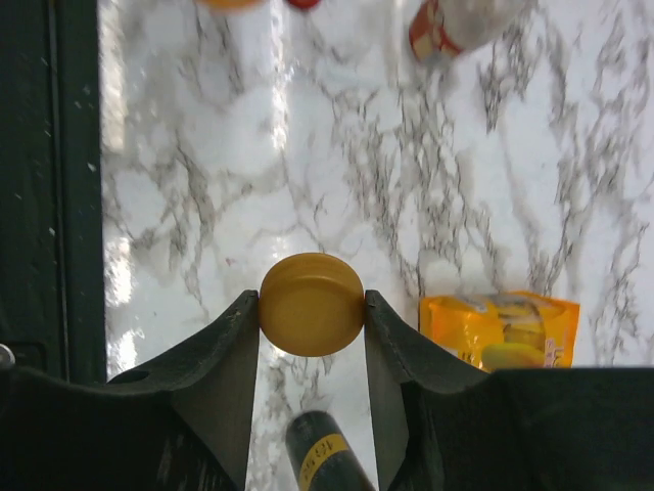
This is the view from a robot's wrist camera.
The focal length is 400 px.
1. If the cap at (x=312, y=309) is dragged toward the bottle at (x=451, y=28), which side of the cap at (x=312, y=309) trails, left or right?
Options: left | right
left
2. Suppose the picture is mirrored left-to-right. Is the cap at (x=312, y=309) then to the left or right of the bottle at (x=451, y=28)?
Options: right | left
right
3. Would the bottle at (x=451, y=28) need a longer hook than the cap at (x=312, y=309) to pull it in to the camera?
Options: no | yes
yes
